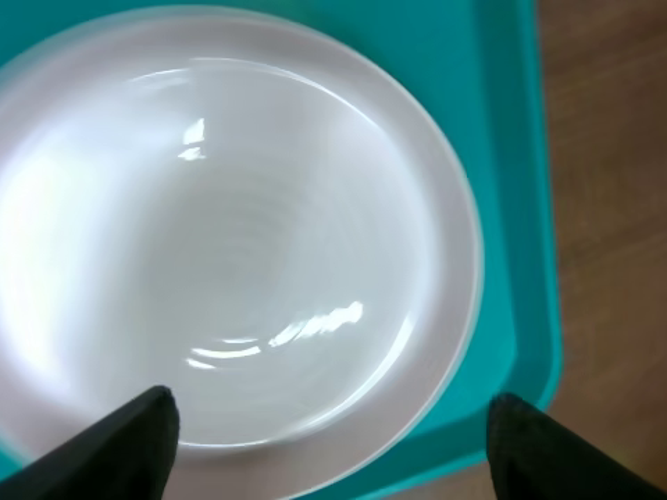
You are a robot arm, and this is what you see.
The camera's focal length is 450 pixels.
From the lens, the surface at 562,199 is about 19.1 cm away.
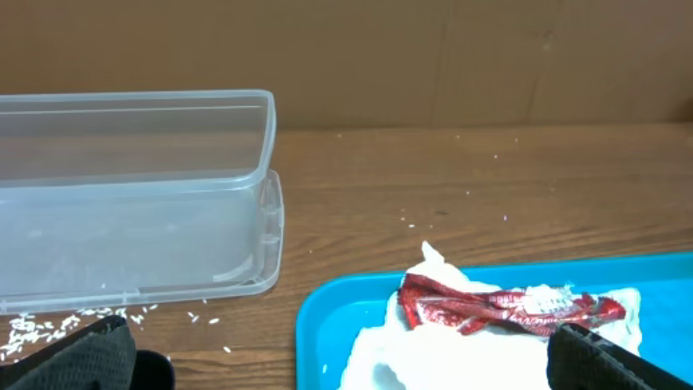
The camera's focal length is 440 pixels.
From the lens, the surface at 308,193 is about 47.0 cm away.
